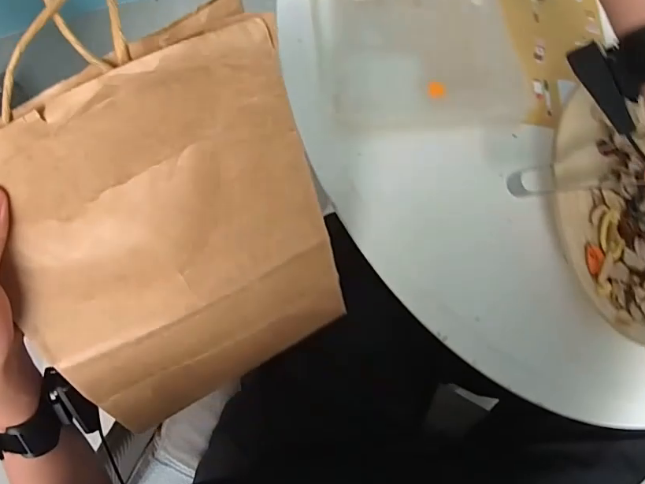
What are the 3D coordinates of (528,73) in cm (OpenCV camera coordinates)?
(20.2, -16.6, 42.6)

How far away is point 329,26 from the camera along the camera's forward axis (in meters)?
0.422

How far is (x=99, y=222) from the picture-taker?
241 millimetres

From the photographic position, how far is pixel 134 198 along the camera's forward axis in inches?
9.36

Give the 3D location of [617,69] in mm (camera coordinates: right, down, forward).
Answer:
(192, -113, 259)

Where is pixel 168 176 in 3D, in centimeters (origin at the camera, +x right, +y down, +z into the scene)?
(-7.9, -3.3, 23.8)

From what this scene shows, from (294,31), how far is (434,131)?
162mm

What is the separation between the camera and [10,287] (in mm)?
242

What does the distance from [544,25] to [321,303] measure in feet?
1.206

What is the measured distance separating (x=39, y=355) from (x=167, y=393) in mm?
105

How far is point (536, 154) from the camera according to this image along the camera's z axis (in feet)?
1.364

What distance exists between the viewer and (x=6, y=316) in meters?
0.230

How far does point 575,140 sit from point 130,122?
368 mm

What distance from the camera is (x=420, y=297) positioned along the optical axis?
1.328 feet

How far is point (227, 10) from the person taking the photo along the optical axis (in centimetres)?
20.4

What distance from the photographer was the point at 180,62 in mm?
191
